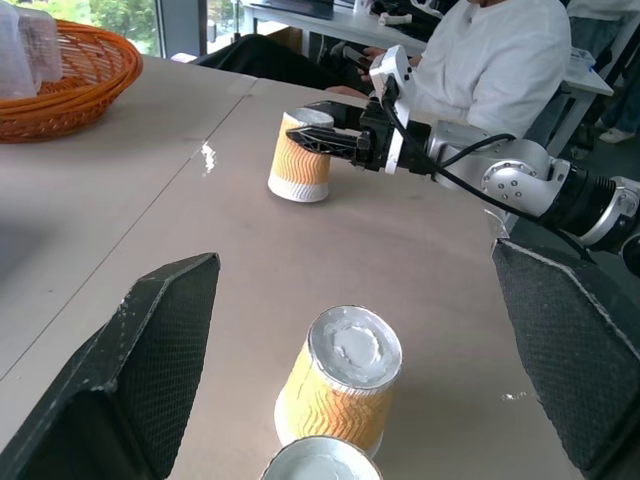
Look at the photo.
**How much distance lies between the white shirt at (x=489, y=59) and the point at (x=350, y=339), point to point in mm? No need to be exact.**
Roughly 843 millimetres.

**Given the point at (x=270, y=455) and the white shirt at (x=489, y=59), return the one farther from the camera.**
The white shirt at (x=489, y=59) is further.

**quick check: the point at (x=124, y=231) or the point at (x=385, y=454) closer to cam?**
Looks like the point at (x=385, y=454).

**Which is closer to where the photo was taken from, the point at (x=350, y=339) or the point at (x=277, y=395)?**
The point at (x=350, y=339), it seems.

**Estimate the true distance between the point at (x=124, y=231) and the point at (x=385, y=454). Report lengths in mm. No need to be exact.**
285 millimetres

